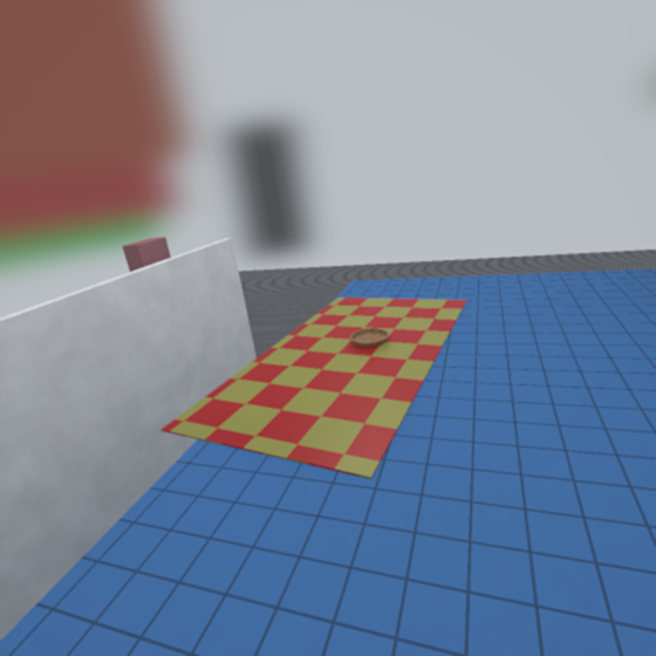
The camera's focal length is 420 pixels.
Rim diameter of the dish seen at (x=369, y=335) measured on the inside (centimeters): 6.1 cm
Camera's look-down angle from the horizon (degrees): 21 deg
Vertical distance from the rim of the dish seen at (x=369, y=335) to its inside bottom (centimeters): 0.8 cm
